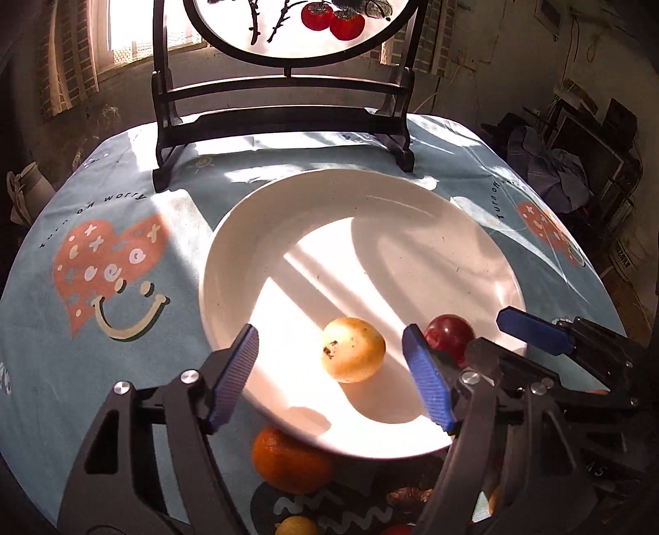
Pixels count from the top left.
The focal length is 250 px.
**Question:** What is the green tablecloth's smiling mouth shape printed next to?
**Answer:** The tablecloth is blue, and it's next to a heart.

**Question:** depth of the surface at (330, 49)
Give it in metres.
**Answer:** 0.238

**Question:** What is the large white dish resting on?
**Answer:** The white dish is resting on a cloth-covered table.

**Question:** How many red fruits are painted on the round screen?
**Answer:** Two red fruits.

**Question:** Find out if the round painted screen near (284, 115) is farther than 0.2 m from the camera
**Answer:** yes

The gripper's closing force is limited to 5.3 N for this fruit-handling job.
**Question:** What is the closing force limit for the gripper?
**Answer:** The closing force limit is 5.3 N.

